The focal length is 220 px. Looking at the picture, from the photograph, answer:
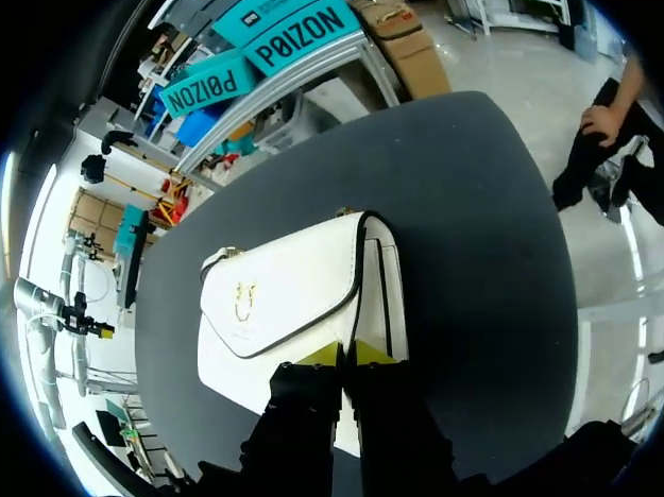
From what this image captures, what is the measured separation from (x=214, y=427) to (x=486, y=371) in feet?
1.21

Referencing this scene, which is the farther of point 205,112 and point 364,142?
point 205,112

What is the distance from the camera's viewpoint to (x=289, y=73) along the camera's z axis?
1.773ft

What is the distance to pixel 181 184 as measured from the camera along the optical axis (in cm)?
290.7

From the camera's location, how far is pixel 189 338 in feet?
1.03

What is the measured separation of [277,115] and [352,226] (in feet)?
4.22

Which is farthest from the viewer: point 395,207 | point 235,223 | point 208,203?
point 208,203

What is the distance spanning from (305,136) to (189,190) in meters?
2.69

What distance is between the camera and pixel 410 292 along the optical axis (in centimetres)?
15.9

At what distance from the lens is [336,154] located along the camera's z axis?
0.813 feet

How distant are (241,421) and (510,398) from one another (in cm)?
29.0

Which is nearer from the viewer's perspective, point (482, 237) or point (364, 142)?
point (482, 237)

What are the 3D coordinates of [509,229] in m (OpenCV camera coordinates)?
(0.132, -0.015, 0.130)

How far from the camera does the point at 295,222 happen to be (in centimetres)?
24.6

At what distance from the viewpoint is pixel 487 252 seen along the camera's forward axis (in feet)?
0.45

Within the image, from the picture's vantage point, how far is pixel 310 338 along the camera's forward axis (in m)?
0.13

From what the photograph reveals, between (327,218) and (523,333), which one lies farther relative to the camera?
(327,218)

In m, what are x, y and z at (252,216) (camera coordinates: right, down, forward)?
(-0.111, -0.045, 0.298)

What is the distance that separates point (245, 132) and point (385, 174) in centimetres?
192.2

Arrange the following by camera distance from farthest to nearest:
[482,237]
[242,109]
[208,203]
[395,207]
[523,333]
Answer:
[242,109] > [208,203] > [395,207] > [482,237] > [523,333]

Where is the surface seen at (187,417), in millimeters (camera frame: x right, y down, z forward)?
(-293, 326, 277)

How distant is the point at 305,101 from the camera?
1.09 metres

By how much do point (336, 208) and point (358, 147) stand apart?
7.9 centimetres
